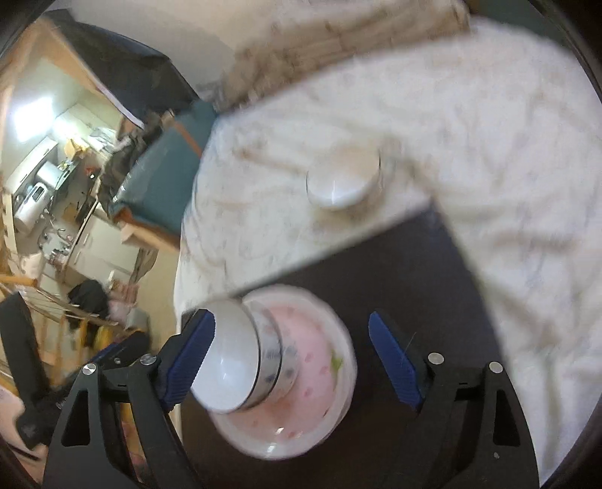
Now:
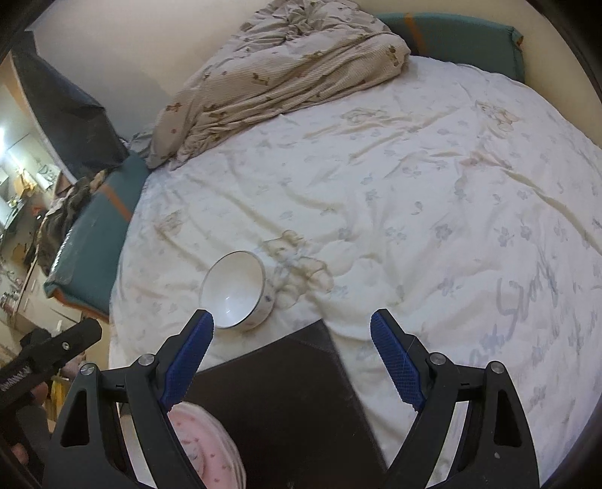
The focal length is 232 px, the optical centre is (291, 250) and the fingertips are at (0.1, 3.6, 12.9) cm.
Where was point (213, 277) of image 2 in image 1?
[319, 171]
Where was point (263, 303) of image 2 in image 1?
[376, 184]
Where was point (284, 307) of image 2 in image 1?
[394, 192]
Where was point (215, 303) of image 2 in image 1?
[323, 191]
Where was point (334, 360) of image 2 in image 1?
[447, 237]
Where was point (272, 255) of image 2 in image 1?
[377, 152]
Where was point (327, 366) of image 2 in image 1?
[441, 245]
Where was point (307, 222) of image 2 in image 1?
[406, 127]
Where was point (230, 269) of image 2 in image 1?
[336, 160]
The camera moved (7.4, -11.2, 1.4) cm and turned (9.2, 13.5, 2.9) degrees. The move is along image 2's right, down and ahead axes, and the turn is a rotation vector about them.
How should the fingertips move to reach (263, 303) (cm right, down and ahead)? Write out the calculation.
Same point in image 1: (376, 184)
Lens distortion: too large to triangulate
Estimated depth: about 28.1 cm
Right of the camera = (x - centre x) * depth / focal length = (263 - 291) * 28.1 / 232 = -3.4 cm
Down from the camera = (y - centre y) * depth / focal length = (303 - 250) * 28.1 / 232 = 6.4 cm
From the fingertips = (right, down, depth) - fingertips = (-3.4, 6.4, 28.1) - (0.1, 3.6, 12.9) = (-3.5, 2.8, 15.2) cm
Between the fingers? no
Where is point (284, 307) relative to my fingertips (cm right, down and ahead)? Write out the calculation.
Same point in image 1: (394, 192)
Lens distortion: too large to triangulate
Estimated depth: about 31.0 cm
Right of the camera: about -0.9 cm
Down from the camera: about 7.8 cm
From the fingertips = (right, down, depth) - fingertips = (-0.9, 7.8, 31.0) - (0.1, 3.6, 12.9) = (-1.0, 4.2, 18.1) cm
Between the fingers? no
